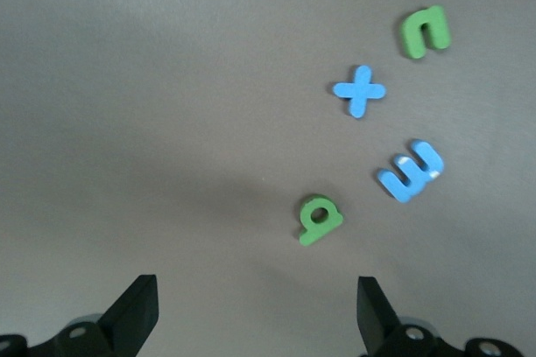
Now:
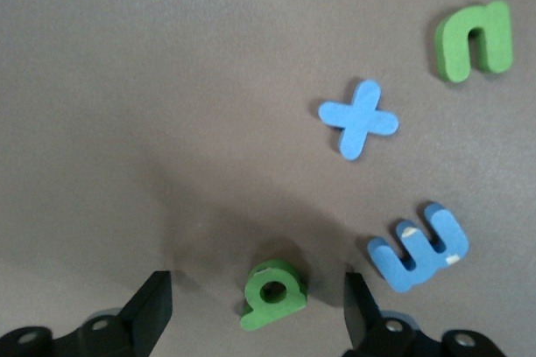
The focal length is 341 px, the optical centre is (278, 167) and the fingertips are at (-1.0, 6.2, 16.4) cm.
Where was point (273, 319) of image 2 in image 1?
[322, 235]
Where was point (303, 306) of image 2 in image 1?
[341, 222]
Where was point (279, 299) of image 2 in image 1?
[324, 219]
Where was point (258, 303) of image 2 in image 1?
[310, 224]
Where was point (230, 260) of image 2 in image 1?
[286, 199]
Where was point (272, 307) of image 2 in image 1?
[320, 226]
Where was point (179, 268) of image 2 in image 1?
[250, 211]
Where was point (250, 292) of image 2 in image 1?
[304, 218]
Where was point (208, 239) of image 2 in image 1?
[270, 187]
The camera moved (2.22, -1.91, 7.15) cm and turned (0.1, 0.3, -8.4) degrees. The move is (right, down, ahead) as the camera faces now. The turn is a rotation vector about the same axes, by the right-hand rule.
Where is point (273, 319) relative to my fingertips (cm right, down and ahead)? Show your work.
Match in image 1: (322, 235)
Lens distortion: small
Corrected for the turn = (322, 235) rotated by (-0.1, -0.3, 8.4) degrees = (310, 241)
Shift in y = 241 − 319 = -78 px
Pixels from centre = 241 − 167 = 74 px
Depth = (focal length × move down − pixels from centre × move ahead) ÷ shift = (341 × (-1.91) − 74 × 7.15) ÷ (-78) = (-651.31 − 529.1) ÷ (-78) = -1180.41 ÷ (-78) = 15.1 cm
Right of the camera = (x − centre x) × depth ÷ focal length = (273 − 278) × 15.1 ÷ 341 = -0.2 cm
Down from the camera = (y − centre y) × depth ÷ focal length = (319 − 167) × 15.1 ÷ 341 = 6.7 cm
Offset = (right, down, depth) − fingertips = (-0.2, 6.7, 15.1) − (-1.0, 6.2, 16.4) = (0.8, 0.5, -1.3) cm
Between the fingers? yes
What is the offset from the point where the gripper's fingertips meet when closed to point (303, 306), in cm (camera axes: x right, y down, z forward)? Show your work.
Match in image 1: (341, 222)
Lens distortion: small
Corrected for the turn = (341, 222) rotated by (-0.1, -0.3, 8.4) degrees = (330, 231)
Shift in y = 231 − 306 = -75 px
Pixels from centre = 231 − 167 = 64 px
Depth = (focal length × move down − pixels from centre × move ahead) ÷ shift = (341 × (-1.91) − 64 × 7.15) ÷ (-75) = (-651.31 − 457.6) ÷ (-75) = -1108.91 ÷ (-75) = 14.8 cm
Right of the camera = (x − centre x) × depth ÷ focal length = (303 − 278) × 14.8 ÷ 341 = 1.1 cm
Down from the camera = (y − centre y) × depth ÷ focal length = (306 − 167) × 14.8 ÷ 341 = 6.0 cm
Offset = (right, down, depth) − fingertips = (1.1, 6.0, 14.8) − (-1.0, 6.2, 16.4) = (2.1, -0.2, -1.6) cm
Between the fingers? maybe
